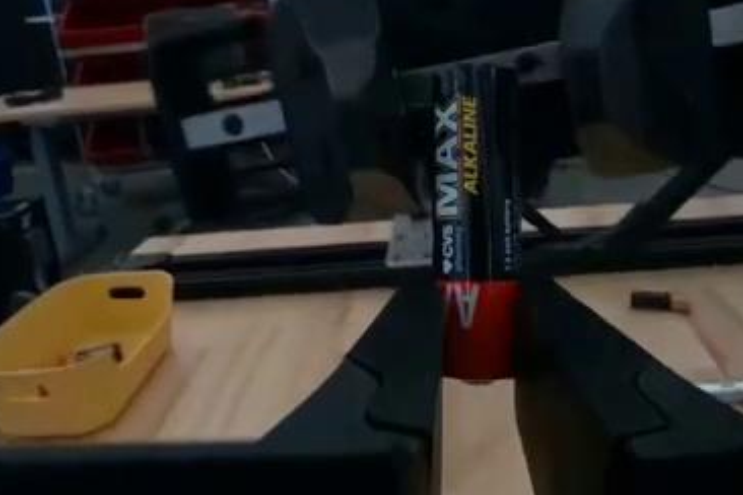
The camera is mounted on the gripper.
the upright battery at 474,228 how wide 14 millimeters.
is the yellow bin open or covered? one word open
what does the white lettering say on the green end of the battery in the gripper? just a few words that end is red, not green
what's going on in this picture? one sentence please a black two-fingered gripper is holding a cvs max alkaline battery over a light wooden table, with a yellow bin on the left and another battery lying on the right.
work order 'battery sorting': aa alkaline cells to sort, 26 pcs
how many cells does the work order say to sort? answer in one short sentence the work order says to sort 26 pcs.
